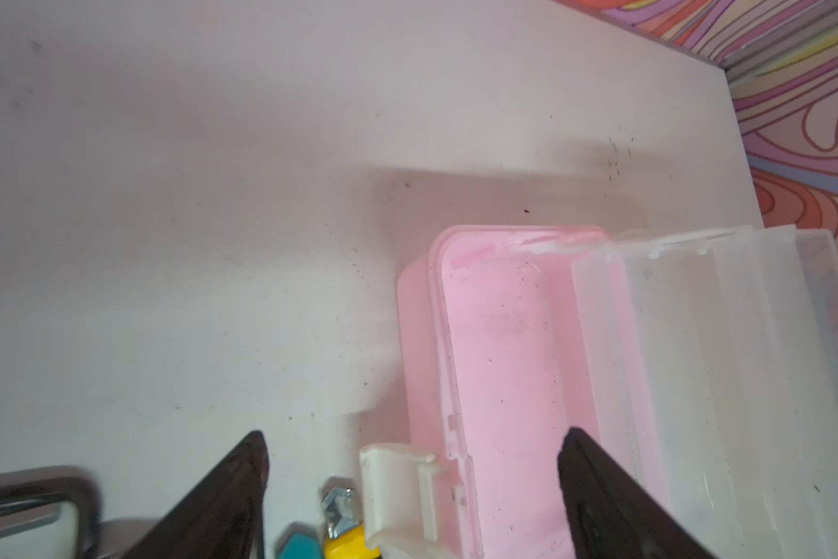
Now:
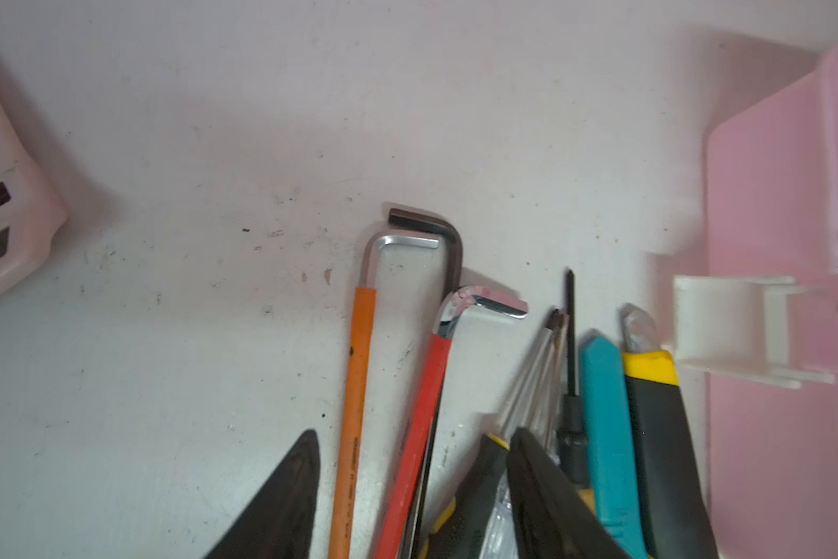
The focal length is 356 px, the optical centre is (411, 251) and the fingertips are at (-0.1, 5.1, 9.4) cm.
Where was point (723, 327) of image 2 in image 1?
[402, 496]
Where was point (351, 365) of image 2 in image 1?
out of view
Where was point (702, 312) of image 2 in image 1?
[386, 482]
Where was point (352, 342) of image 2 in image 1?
out of view
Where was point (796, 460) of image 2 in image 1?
out of view
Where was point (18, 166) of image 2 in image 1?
out of view
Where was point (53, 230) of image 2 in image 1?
out of view
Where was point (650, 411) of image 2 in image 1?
out of view
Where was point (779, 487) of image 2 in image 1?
out of view
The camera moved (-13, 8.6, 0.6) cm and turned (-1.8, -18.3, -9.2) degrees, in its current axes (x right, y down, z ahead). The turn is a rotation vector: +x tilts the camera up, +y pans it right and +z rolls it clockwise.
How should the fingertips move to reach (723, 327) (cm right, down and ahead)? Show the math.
In image 1: (402, 496)
Lens distortion: small
Without the rotation = (402, 496) rotated by (1.8, 18.3, 9.2) degrees = (478, 490)
Disparity in x = 478 − 723 = -245 px
Pixels from centre = 478 − 411 = 67 px
Depth = (focal length × move right − pixels from centre × move ahead) / disparity = (356 × (-13) − 67 × 0.6) / (-245) = (-4628 − 40.2) / (-245) = -4668.2 / (-245) = 19.1 cm
Right of the camera ≈ 16.8 cm
Down from the camera ≈ 3.8 cm
From the fingertips = (right, down, depth) − fingertips = (16.8, 3.8, 19.1) − (-0.1, 5.1, 9.4) = (16.9, -1.3, 9.7) cm
Between the fingers? no
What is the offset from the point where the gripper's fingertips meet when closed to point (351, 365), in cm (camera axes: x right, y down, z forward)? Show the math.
In image 1: out of view, so can't triangulate
Estimated depth ≈ 18.2 cm
Right of the camera ≈ -3.1 cm
Down from the camera ≈ 5.5 cm
From the fingertips = (right, down, depth) − fingertips = (-3.1, 5.5, 18.2) − (-0.1, 5.1, 9.4) = (-3.0, 0.4, 8.8) cm
Between the fingers? no
